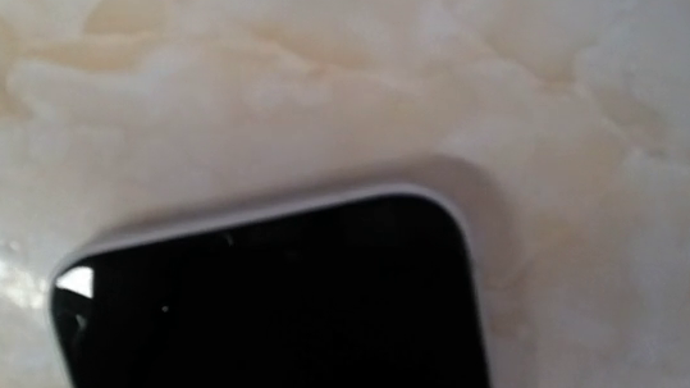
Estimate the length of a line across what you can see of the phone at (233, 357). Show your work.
Physical span: about 7.0 cm
Edge pixels: (73, 381), (477, 321)
Span in pixels = sqrt((477 - 73)^2 + (381 - 321)^2) = 408 px
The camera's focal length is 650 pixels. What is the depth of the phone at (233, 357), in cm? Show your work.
Depth = focal length * physical span / span in pixels = 650 * 7.0 / 408 = 11.2 cm
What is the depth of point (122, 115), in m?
0.108
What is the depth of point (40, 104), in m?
0.108
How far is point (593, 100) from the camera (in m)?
0.108
